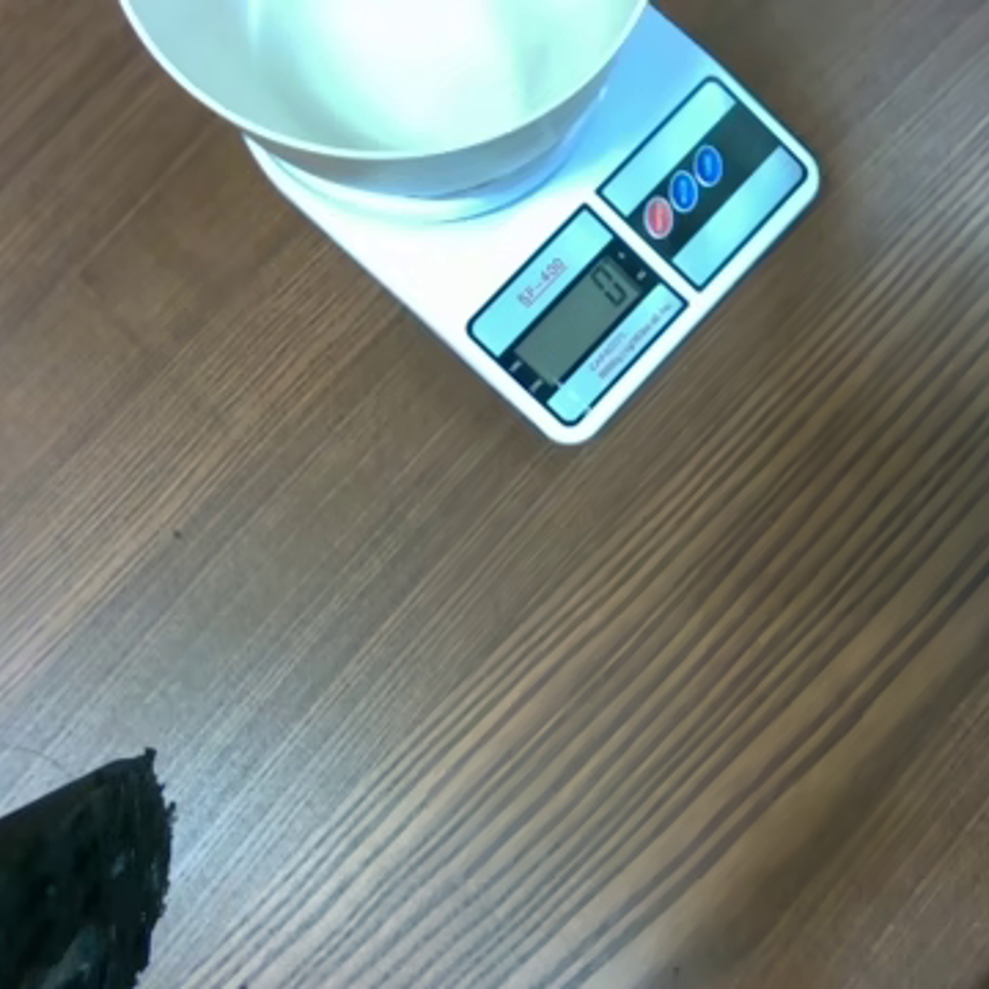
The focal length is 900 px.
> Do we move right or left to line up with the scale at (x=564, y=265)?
From what I can see, left.
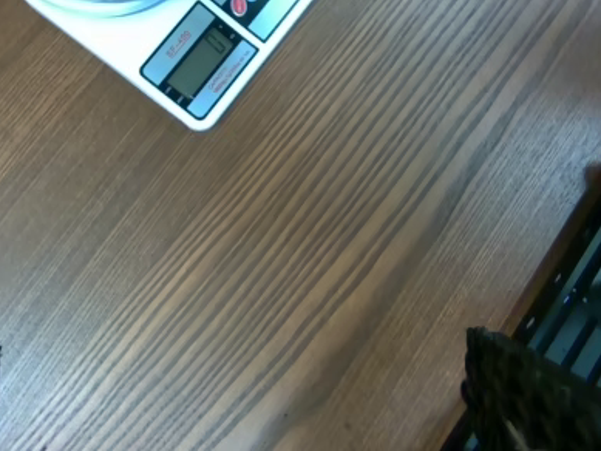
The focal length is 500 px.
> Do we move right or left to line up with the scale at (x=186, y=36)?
From what I can see, left.
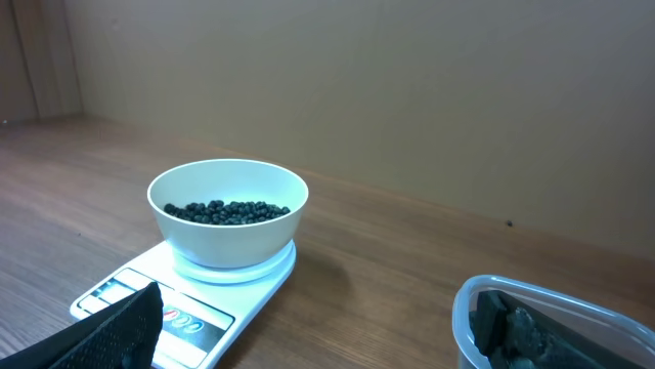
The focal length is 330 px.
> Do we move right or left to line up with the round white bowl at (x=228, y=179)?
From what I can see, left.
